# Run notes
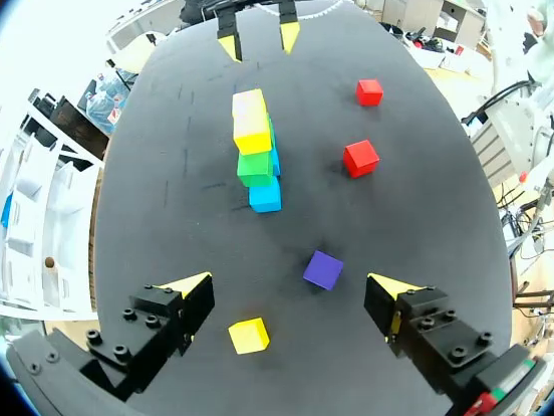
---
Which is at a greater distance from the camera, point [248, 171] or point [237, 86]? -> point [237, 86]
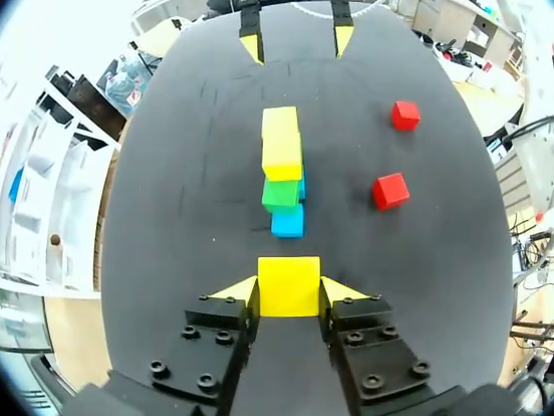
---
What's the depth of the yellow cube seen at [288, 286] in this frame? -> 0.101 m
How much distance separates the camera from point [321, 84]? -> 0.292 m
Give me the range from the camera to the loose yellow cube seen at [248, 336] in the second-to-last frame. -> 0.181 m
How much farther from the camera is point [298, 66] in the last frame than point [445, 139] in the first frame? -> 0.074 m
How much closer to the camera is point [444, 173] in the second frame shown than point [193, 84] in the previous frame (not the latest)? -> 0.123 m
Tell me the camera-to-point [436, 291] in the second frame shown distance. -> 0.186 m
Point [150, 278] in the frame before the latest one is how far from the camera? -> 0.241 m
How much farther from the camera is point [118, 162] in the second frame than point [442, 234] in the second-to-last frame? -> 0.119 m
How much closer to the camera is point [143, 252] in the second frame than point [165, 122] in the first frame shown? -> 0.063 m
